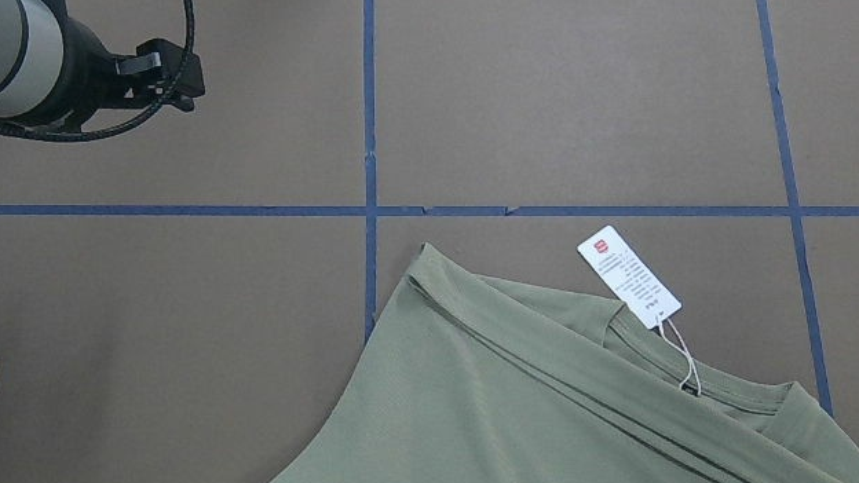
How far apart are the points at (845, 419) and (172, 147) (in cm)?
66.0
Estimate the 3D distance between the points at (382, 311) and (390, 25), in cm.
31.5
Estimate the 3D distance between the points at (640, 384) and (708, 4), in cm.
42.8
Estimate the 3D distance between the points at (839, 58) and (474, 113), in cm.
37.7
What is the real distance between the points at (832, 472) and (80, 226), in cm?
69.6
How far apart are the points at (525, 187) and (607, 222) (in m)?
0.083
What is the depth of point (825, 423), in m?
0.823
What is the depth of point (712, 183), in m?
0.911
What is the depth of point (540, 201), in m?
0.902
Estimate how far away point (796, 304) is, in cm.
86.5
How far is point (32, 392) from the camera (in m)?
0.830
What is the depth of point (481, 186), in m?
0.907
